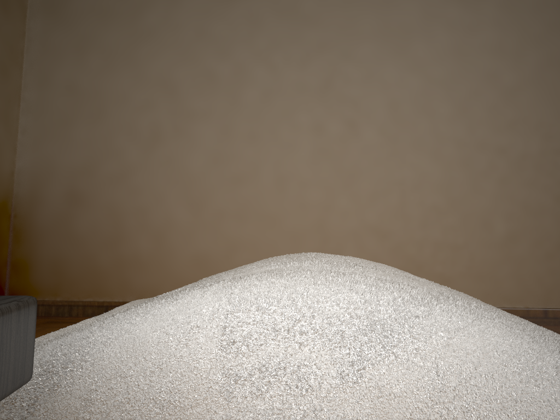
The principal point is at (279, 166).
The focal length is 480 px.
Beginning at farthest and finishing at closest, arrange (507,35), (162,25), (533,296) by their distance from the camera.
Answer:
(162,25)
(507,35)
(533,296)

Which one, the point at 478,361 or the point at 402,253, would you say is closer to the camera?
the point at 478,361

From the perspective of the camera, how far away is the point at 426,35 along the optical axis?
10.4 ft

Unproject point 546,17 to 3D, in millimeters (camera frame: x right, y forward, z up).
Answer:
(1723, 3121, 965)

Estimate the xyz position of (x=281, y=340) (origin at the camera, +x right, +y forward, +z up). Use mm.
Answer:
(1, 356, -129)

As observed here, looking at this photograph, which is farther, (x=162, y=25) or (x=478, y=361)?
(x=162, y=25)

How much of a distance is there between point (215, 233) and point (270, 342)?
2.81m

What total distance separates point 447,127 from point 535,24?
2.92 feet

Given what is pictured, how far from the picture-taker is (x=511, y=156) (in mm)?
3025

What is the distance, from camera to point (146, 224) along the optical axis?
3166 mm

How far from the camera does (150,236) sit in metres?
3.15

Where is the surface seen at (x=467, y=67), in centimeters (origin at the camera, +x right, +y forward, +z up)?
(121, 312, 64)

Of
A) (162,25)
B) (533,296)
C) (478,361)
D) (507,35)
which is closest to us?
(478,361)

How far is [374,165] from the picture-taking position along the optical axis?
10.1 ft

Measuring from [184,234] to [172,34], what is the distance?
54.1 inches

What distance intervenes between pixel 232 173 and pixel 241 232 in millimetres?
385

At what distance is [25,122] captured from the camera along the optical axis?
3.33 meters

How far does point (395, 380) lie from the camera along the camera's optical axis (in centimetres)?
34

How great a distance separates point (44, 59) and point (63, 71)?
0.58ft

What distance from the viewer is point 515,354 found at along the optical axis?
0.35 m

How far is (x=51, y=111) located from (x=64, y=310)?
1.34 metres

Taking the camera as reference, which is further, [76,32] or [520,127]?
[76,32]

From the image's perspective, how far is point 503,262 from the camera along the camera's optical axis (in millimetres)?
2946
